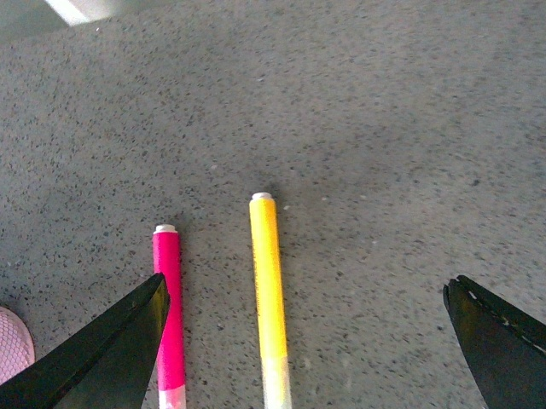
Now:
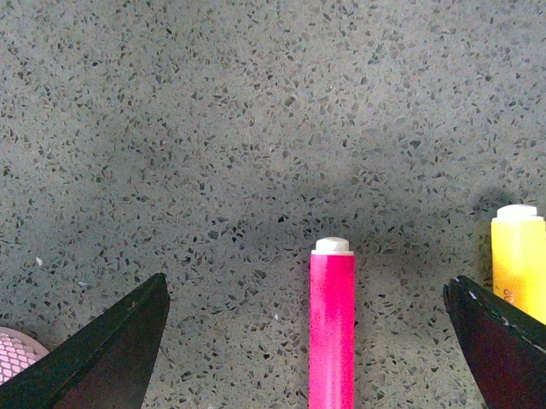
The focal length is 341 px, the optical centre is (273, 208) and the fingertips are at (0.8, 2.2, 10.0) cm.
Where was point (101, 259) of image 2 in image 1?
[44, 257]
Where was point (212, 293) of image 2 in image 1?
[106, 267]
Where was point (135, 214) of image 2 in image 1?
[62, 228]
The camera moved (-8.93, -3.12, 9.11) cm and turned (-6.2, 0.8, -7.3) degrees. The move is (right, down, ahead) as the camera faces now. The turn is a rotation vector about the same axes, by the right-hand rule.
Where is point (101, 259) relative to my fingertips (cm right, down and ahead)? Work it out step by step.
Same point in image 1: (44, 257)
Lens distortion: small
Without the rotation = (44, 257) rotated by (6.2, -0.8, 7.3) degrees = (36, 190)
Parallax in y = 190 - 259 = -69 px
Pixels from centre = 190 - 208 = -18 px
Depth = (focal length * move down - pixels from centre * move ahead) / parallax = (341 * (-3.12) - (-18) * 9.11) / (-69) = (-1063.92 - (-163.98)) / (-69) = -899.94 / (-69) = 13.0 cm
Right of the camera = (x - centre x) * depth / focal length = (101 - 273) * 13.0 / 341 = -6.6 cm
Down from the camera = (y - centre y) * depth / focal length = (259 - 208) * 13.0 / 341 = 1.9 cm
Offset = (right, down, depth) - fingertips = (-6.6, 1.9, 13.0) - (0.8, 2.2, 10.0) = (-7.4, -0.3, 3.0) cm
Between the fingers? no
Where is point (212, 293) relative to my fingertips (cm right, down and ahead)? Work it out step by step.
Same point in image 1: (106, 267)
Lens distortion: small
Without the rotation = (106, 267) rotated by (6.2, -0.8, 7.3) degrees = (98, 208)
Parallax in x = 98 - 212 = -114 px
Pixels from centre = 98 - 273 = -175 px
Depth = (focal length * move right - pixels from centre * move ahead) / parallax = (341 * (-8.93) - (-175) * 9.11) / (-114) = (-3045.13 - (-1594.25)) / (-114) = -1450.88 / (-114) = 12.7 cm
Right of the camera = (x - centre x) * depth / focal length = (212 - 273) * 12.7 / 341 = -2.3 cm
Down from the camera = (y - centre y) * depth / focal length = (293 - 208) * 12.7 / 341 = 3.2 cm
Offset = (right, down, depth) - fingertips = (-2.3, 3.2, 12.7) - (0.8, 2.2, 10.0) = (-3.1, 1.0, 2.7) cm
Between the fingers? no
